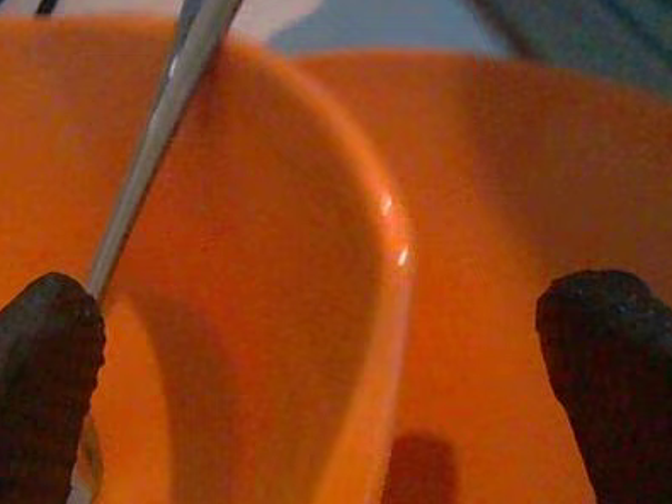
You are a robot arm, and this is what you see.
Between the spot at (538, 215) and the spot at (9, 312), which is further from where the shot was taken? the spot at (538, 215)
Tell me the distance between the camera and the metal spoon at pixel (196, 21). 12 cm
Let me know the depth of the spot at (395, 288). 9 cm
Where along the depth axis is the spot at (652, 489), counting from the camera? 8 cm
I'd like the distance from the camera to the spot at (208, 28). 12 cm
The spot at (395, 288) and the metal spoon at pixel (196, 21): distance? 7 cm
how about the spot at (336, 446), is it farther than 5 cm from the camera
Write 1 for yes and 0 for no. 1
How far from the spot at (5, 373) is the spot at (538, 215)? 10 cm
